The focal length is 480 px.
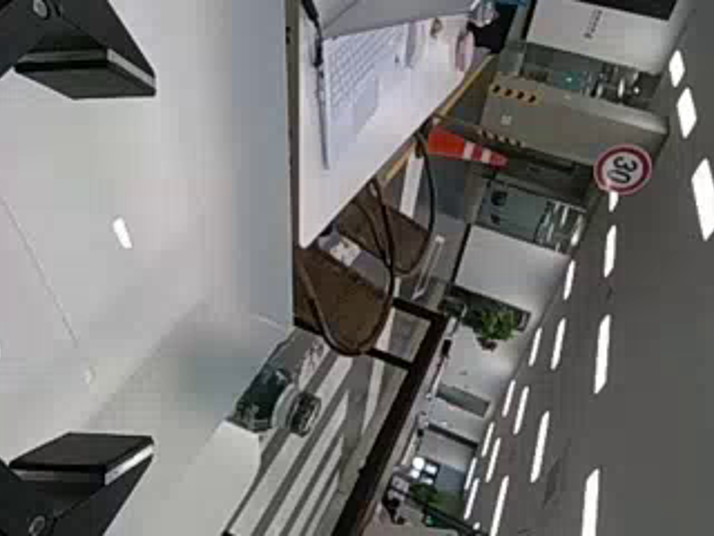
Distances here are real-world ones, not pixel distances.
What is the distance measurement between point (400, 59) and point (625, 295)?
17.841 ft

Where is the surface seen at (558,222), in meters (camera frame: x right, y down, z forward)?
(3.652, -0.826, 8.508)

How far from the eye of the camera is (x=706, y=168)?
14.697ft

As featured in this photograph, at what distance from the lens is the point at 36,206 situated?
0.258m

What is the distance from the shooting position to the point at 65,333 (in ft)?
1.014

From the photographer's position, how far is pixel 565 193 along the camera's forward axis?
8.595 m

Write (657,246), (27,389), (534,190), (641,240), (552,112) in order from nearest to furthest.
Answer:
(27,389), (657,246), (641,240), (552,112), (534,190)

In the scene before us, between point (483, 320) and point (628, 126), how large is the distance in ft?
13.980

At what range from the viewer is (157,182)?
33.2 cm

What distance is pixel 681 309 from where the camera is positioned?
4.012m

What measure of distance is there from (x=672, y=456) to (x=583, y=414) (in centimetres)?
220.5

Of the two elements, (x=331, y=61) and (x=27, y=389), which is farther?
(x=331, y=61)

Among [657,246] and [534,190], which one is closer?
[657,246]

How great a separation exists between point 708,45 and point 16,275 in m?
7.454

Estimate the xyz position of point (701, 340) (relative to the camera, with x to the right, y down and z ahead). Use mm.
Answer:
(2617, 553, 3493)

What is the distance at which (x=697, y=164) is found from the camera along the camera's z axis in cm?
473.5

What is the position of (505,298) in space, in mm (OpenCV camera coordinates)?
(2793, 567, 8922)

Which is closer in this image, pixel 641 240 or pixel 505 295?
pixel 641 240

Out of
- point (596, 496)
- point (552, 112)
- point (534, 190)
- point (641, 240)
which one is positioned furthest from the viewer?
point (534, 190)

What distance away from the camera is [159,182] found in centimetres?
33.3

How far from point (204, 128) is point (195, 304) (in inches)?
6.48

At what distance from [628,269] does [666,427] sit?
2.621 metres

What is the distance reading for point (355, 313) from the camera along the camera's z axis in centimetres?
158.9
